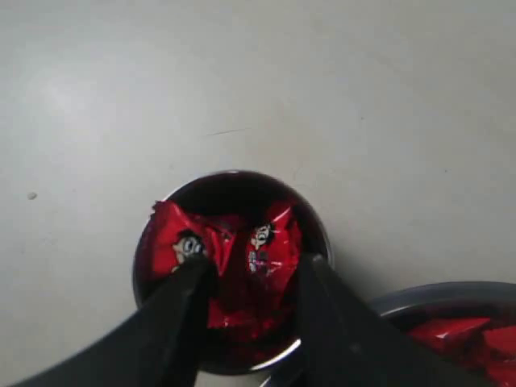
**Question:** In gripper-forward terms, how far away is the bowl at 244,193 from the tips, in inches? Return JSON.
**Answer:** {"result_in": 1.5}

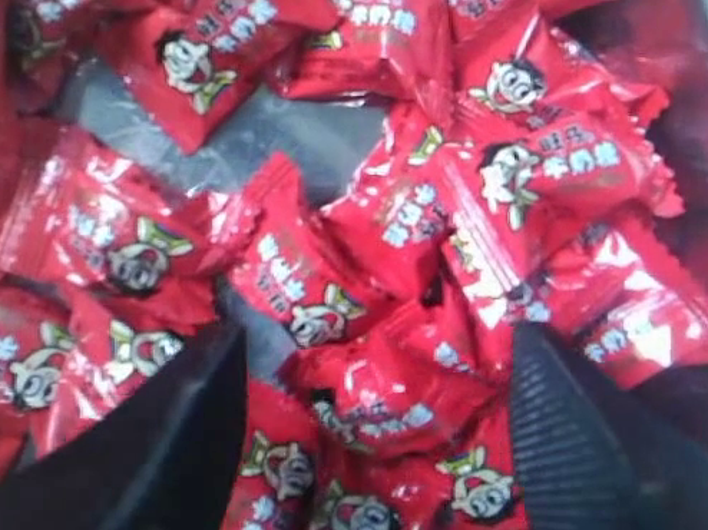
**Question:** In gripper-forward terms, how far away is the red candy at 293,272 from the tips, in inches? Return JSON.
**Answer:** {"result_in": 0.7}

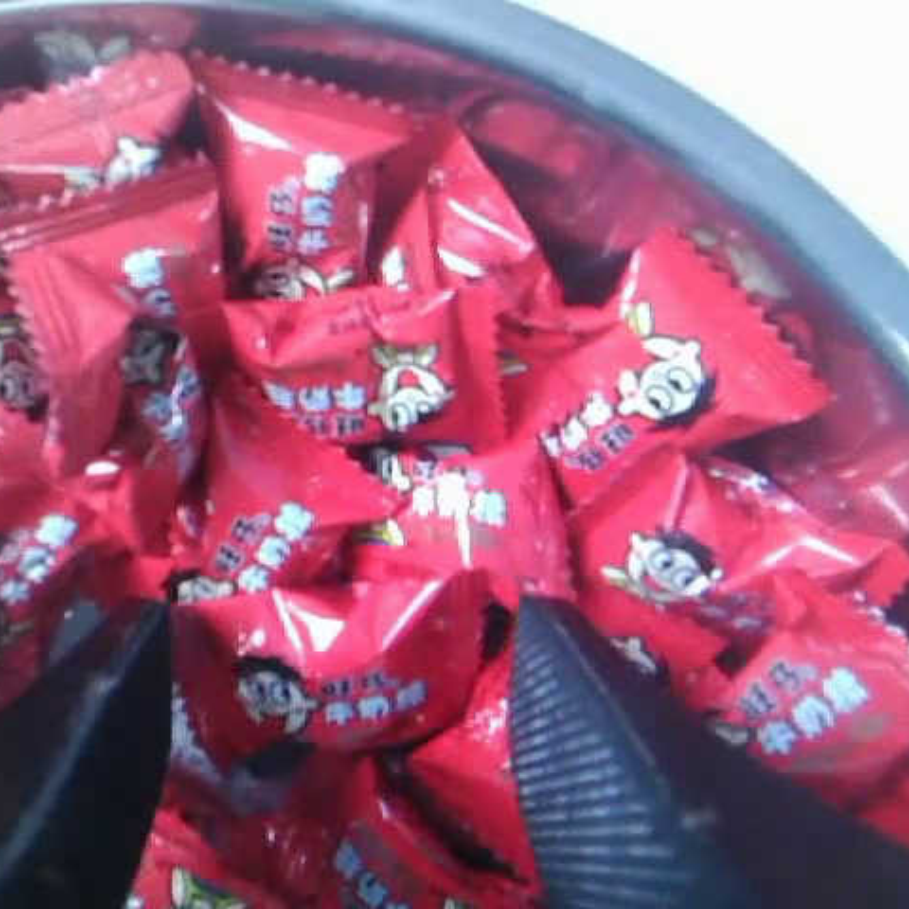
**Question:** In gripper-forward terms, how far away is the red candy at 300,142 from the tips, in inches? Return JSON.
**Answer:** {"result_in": 1.0}

